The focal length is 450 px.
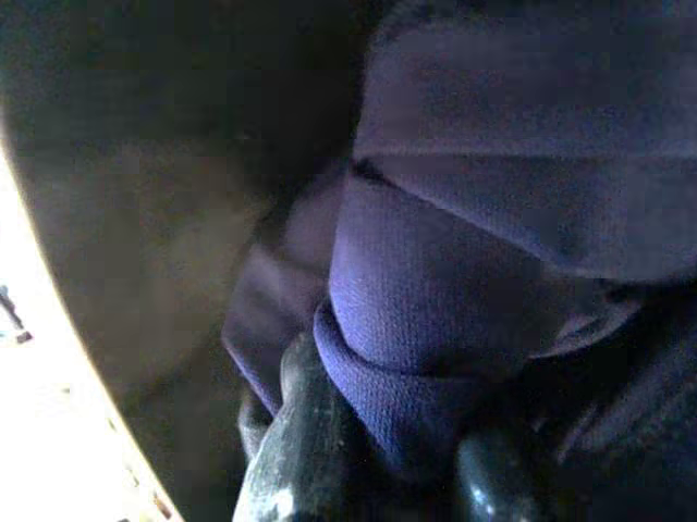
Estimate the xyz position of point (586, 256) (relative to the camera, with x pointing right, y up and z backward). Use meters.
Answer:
(0.032, 0.000, -0.061)

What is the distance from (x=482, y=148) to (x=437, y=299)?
2.0 cm

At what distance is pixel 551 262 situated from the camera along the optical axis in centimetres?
6.1

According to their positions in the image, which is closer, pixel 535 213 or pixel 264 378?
pixel 535 213

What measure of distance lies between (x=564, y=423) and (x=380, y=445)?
44 mm

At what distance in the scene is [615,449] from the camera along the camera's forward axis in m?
0.08

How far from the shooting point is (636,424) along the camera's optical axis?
3.19 inches

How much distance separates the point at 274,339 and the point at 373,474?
4.5 centimetres

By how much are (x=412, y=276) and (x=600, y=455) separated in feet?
0.19

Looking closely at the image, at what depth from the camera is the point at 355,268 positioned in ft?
0.20

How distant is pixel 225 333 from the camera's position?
0.11 metres

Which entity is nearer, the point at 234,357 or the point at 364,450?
the point at 364,450

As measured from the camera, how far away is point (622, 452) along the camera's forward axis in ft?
0.27

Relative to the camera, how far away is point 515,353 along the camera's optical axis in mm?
64

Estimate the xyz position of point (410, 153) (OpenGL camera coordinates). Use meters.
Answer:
(0.008, 0.014, -0.058)

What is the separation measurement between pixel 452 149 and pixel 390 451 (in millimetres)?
41

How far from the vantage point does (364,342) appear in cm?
6.0

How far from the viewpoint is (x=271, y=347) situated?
0.326 ft

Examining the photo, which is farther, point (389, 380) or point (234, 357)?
point (234, 357)

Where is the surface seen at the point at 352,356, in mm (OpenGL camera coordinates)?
(0, -13, -61)
